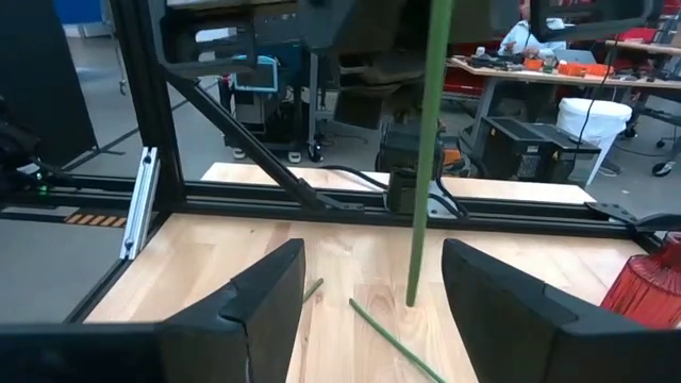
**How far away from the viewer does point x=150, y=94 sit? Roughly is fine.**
around 0.43 m

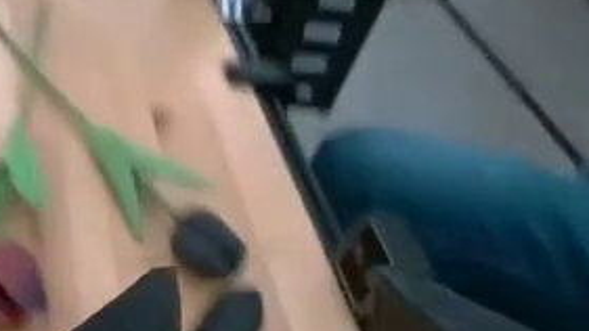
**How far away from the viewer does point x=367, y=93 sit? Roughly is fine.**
around 2.27 m

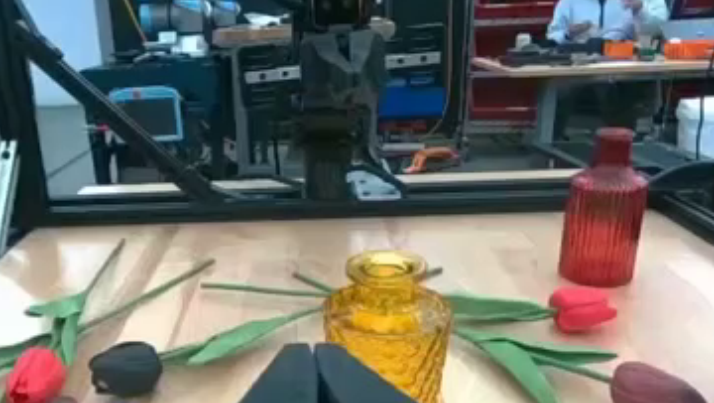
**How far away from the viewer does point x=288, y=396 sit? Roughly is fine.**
around 0.08 m

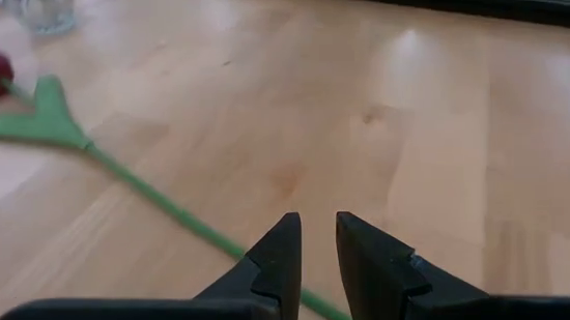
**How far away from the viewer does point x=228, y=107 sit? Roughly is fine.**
around 0.24 m

